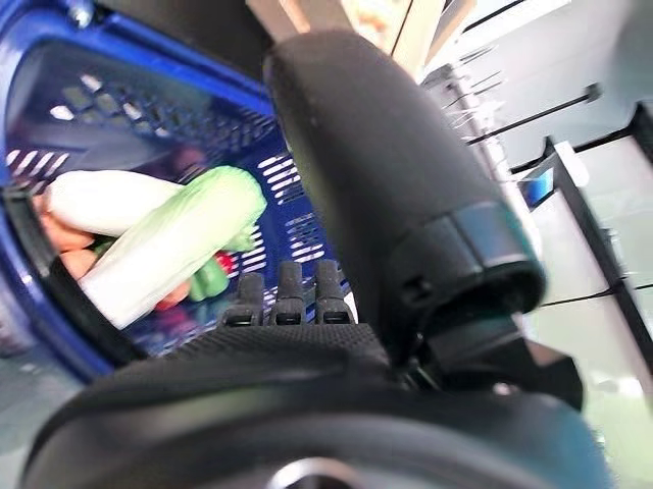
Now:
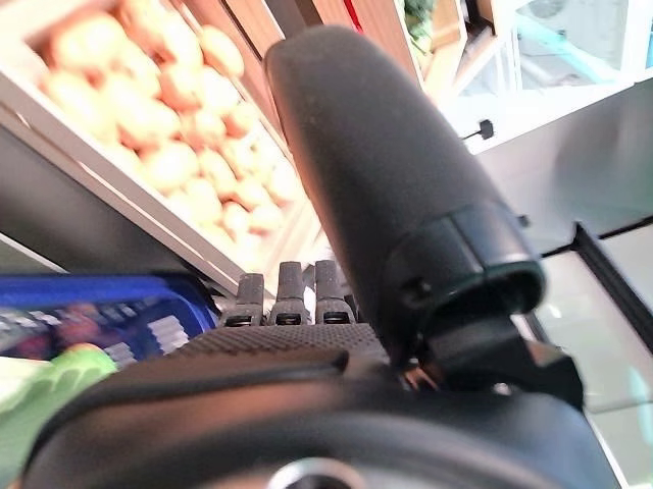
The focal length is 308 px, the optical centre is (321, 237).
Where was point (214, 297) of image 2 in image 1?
hidden
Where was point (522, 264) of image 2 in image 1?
on the gripper
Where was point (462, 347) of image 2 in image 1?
on the gripper
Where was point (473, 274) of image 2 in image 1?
on the gripper
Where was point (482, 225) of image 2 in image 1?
on the gripper
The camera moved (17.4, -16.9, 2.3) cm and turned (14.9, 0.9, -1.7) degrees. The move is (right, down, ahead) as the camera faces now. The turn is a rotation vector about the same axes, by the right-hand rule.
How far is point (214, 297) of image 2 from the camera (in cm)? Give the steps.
In image 1: hidden, so can't triangulate
Depth ≈ 53.9 cm
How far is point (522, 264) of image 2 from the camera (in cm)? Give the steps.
In image 1: it moves with the camera, so can't triangulate
Depth ≈ 5.0 cm
